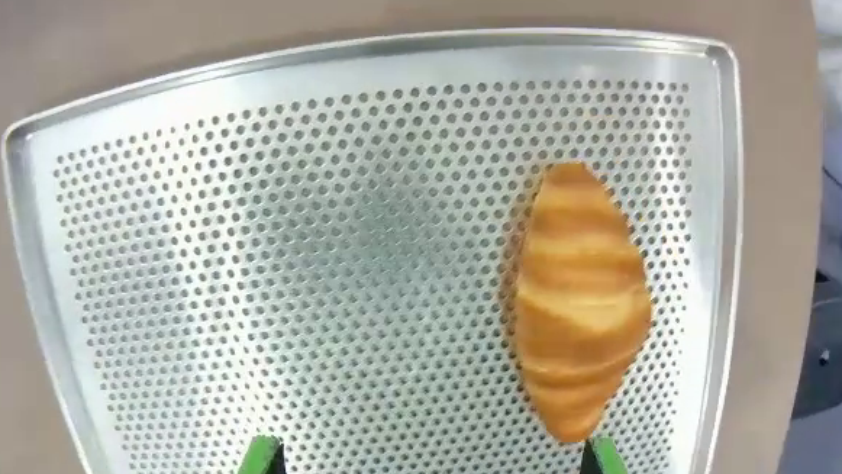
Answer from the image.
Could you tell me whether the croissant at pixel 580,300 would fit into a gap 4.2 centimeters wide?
no
